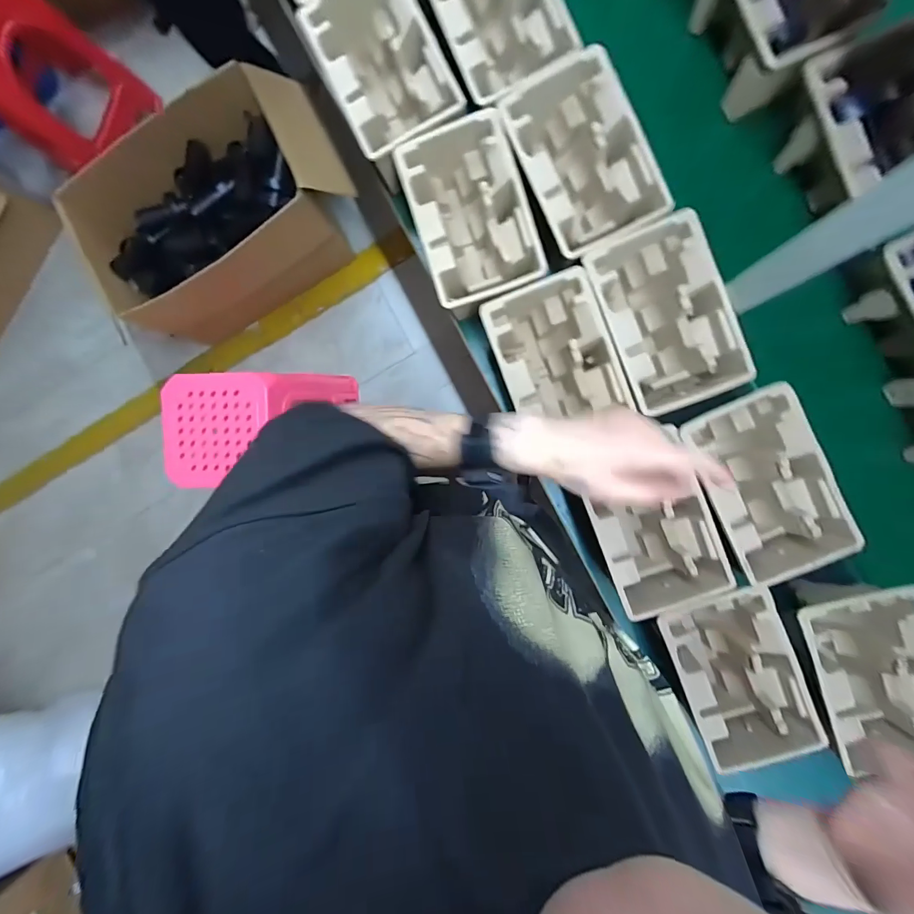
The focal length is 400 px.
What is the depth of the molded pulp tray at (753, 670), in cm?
56.3
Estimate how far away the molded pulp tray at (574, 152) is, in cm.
54.3
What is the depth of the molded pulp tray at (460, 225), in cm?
57.0
